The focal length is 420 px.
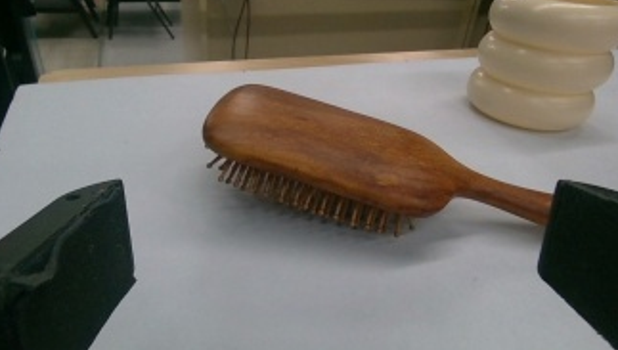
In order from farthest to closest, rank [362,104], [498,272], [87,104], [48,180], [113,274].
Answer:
[362,104] → [87,104] → [48,180] → [498,272] → [113,274]

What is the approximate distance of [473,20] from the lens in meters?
1.80

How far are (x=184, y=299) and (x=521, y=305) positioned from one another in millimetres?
149

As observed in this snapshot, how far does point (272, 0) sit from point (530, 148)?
1390mm

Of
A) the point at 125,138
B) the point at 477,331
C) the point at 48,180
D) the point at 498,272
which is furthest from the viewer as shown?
the point at 125,138

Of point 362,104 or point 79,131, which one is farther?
point 362,104

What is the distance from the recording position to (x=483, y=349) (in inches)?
6.57

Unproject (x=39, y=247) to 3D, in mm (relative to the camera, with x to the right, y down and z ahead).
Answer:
(-42, 11, 61)

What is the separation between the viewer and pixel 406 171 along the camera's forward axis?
8.05 inches

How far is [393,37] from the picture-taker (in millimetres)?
1746

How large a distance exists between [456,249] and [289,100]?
0.12 m

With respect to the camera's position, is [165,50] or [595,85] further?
[165,50]

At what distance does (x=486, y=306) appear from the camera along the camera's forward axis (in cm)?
18.6

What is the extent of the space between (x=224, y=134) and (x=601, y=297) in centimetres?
15.9

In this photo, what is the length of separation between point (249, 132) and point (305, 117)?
0.104 ft

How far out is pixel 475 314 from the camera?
18.2 cm

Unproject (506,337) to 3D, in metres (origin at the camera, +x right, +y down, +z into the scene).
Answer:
(0.081, 0.067, 0.173)

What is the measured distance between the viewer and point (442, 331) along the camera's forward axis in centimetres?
17.2

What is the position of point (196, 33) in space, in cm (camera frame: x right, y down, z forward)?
(-44.7, -55.9, 163.7)

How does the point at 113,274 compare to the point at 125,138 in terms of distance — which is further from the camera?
the point at 125,138

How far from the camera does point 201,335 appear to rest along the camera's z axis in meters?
0.16

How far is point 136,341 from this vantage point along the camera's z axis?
0.15 m

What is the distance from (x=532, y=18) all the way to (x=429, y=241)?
8.33 inches
